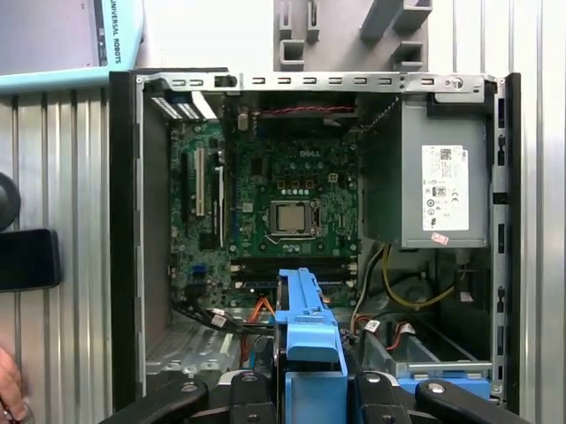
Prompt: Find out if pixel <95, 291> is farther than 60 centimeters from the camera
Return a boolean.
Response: False

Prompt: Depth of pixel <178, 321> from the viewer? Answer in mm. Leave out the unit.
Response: 459

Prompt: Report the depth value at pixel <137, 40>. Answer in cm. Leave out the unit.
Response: 43.2

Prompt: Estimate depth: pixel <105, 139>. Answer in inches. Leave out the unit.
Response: 18.5

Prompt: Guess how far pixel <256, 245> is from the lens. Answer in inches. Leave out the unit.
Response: 18.0

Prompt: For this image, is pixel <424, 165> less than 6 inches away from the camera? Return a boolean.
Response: False

